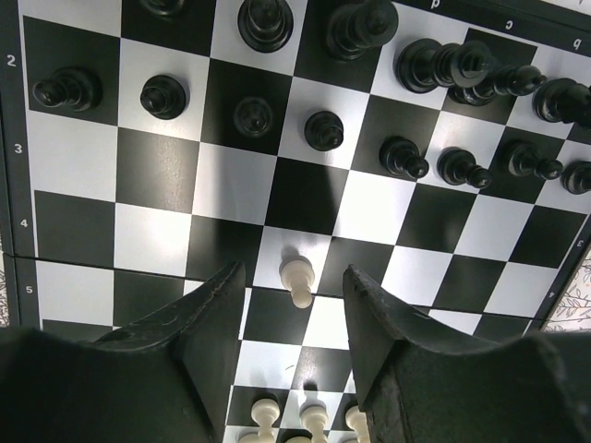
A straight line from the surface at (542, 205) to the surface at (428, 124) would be 2.9 inches long.
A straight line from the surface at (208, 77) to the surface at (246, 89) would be 0.6 inches long.
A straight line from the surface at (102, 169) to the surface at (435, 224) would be 5.8 inches long.
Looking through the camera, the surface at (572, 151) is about 6.4 inches away.
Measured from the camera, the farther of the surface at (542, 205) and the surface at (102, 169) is the surface at (542, 205).
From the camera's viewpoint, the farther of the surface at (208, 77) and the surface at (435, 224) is the surface at (435, 224).
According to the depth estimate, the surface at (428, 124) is 5.9 inches from the camera.
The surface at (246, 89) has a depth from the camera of 5.4 inches.
